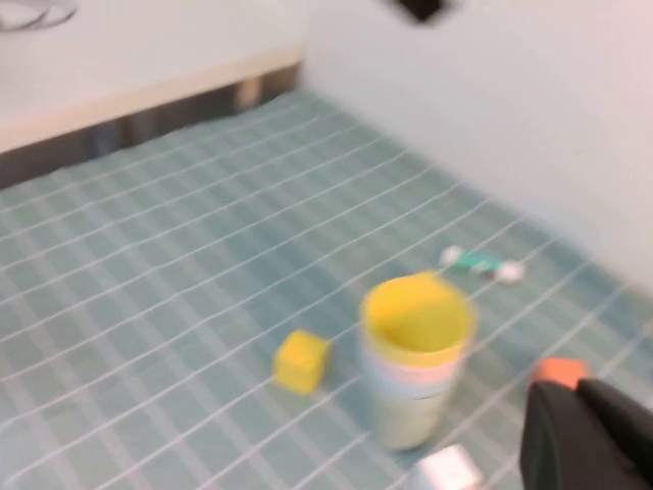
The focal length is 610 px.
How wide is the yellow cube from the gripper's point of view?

4.7 cm

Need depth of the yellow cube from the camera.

54.6 cm

